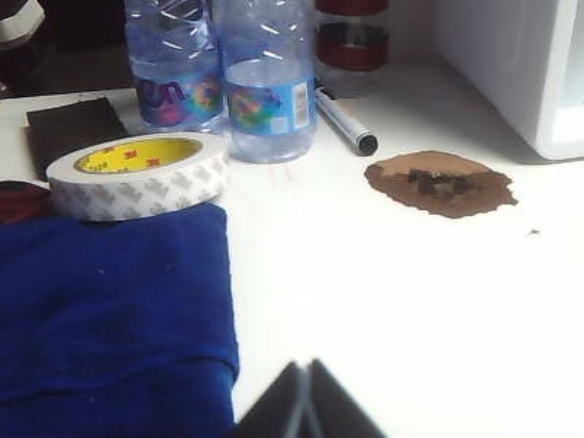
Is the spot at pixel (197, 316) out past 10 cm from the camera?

Yes

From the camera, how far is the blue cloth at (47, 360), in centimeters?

30.7

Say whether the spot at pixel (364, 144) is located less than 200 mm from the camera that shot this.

No

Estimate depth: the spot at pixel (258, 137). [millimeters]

476

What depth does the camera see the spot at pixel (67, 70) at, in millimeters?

2644

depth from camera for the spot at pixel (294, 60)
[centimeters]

45.5

